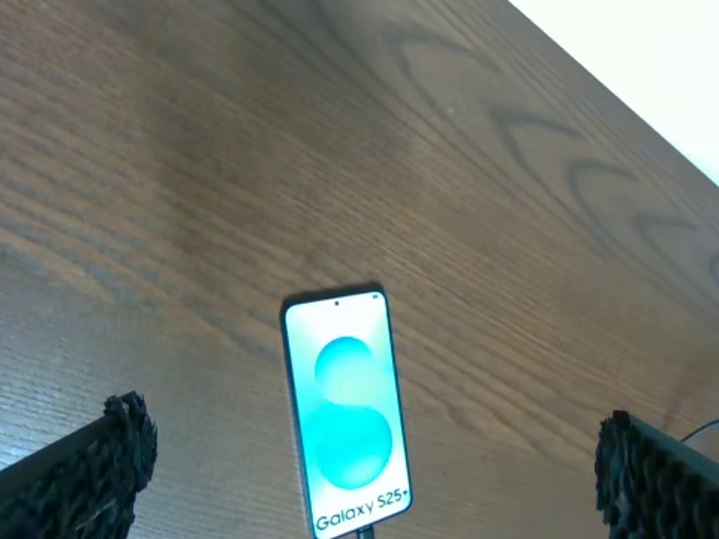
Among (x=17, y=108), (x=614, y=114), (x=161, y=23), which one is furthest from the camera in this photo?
(x=614, y=114)

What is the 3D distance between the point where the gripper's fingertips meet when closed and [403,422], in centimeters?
26.9

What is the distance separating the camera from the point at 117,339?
0.28 metres

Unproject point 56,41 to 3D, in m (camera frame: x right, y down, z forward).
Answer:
(-0.166, -0.125, 0.269)

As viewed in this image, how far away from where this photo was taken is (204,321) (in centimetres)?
29.5

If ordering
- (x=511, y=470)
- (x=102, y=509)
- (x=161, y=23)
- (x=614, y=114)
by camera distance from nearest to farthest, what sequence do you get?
(x=102, y=509) → (x=161, y=23) → (x=511, y=470) → (x=614, y=114)

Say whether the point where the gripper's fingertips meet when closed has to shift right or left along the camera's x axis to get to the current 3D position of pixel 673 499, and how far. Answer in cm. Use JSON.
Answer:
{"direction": "right", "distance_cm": 4.7}

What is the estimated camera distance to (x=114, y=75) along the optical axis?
0.28 metres

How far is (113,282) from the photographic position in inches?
10.85

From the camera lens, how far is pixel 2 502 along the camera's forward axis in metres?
0.06

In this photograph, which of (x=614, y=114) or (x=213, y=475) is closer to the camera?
(x=213, y=475)

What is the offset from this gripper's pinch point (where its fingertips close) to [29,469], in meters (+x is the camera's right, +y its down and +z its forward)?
(-0.050, -0.005, -0.024)

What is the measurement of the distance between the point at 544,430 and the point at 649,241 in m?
0.23

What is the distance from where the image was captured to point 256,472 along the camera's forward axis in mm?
304

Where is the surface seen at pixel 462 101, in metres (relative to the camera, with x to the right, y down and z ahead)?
(0.083, -0.135, 0.388)

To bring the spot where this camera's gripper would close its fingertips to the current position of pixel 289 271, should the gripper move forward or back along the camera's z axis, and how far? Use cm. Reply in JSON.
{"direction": "forward", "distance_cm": 22.4}

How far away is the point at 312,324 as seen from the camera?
31.6 centimetres

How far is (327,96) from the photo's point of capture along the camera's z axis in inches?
13.28

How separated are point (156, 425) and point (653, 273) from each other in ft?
1.56

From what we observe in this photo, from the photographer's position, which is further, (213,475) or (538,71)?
(538,71)

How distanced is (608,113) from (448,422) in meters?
0.34

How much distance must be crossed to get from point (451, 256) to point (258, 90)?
0.600 ft

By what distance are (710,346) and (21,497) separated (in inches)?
25.08

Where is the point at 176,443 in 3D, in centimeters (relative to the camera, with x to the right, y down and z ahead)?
(-10.6, 10.2, 28.5)

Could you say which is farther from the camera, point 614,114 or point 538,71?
point 614,114

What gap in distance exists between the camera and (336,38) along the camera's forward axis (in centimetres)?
34.2

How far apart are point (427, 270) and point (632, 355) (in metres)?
0.25
